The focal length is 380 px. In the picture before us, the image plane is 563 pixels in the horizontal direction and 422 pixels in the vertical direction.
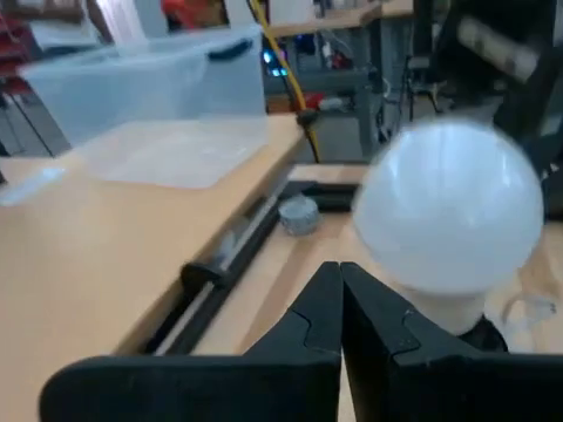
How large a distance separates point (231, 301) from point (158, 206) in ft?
1.00

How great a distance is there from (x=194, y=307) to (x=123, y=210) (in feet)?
1.12

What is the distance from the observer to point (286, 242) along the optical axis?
55.5cm

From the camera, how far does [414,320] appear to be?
2.65 inches

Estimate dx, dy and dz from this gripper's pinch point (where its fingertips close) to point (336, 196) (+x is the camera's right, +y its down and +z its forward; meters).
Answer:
(0.071, -0.044, 0.506)

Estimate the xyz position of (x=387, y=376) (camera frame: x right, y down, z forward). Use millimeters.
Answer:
(18, 27, 61)

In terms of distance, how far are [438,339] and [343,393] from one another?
32.6 centimetres

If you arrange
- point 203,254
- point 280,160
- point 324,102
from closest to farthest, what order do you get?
point 203,254
point 280,160
point 324,102

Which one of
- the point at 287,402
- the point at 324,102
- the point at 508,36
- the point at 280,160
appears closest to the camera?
the point at 287,402

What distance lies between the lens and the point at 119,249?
0.61 m

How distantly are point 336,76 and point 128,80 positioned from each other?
1.62 metres

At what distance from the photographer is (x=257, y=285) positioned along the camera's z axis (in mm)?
495

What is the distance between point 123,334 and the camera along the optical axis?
1.478 ft

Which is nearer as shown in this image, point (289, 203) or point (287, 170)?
point (289, 203)

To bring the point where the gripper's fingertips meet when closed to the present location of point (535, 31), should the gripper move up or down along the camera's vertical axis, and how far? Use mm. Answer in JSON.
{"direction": "up", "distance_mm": 120}

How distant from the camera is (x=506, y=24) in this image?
205mm

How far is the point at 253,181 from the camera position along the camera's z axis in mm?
717

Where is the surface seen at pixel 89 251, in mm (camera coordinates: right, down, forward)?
(-307, 65, 630)

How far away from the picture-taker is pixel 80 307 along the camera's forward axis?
51.2 centimetres

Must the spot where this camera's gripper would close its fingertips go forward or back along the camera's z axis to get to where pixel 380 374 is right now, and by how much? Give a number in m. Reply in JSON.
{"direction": "back", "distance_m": 0.044}

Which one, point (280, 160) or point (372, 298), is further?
point (280, 160)

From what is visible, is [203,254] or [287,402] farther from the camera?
[203,254]

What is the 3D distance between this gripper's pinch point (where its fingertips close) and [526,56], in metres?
0.18

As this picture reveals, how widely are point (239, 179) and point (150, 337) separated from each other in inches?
13.78

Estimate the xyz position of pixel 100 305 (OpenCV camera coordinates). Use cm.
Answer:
(-23.4, 12.2, 50.5)

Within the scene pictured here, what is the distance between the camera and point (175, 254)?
56.2 centimetres

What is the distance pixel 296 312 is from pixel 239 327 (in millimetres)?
395
